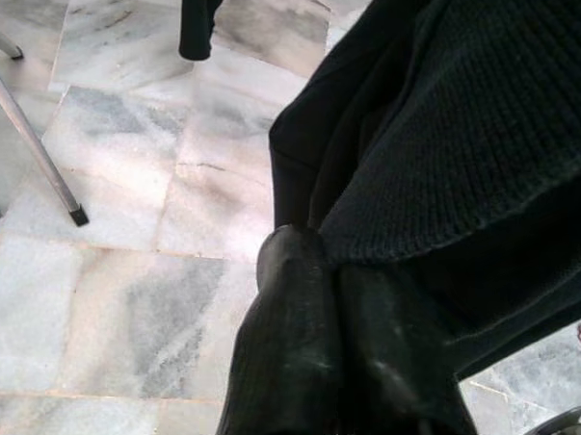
Q: Between the spot at pixel column 345, row 268 and the spot at pixel column 121, row 345, which is further from where the shot was taken?
A: The spot at pixel column 121, row 345 is the more distant one.
Q: depth from camera for the spot at pixel column 184, row 70
Report lengths in inches.
A: 36.9 inches or so.
Q: Tell me how far into the scene the spot at pixel column 319, row 39 sits, measured from the camera. Report lengths in inches.
A: Somewhere near 41.3 inches.
Q: How far off is the spot at pixel column 345, row 268 from the spot at pixel column 416, row 214? Report lengths in inches.
A: The distance is about 0.6 inches.
Q: Along the camera's depth axis, how much farther is the spot at pixel column 72, row 355 than the spot at pixel column 416, row 214? Report lengths in inches.
A: Looks like 23.1 inches.
Q: Estimate depth: the spot at pixel column 12, row 48. Report lengths in inches.
A: Somewhere near 32.8 inches.
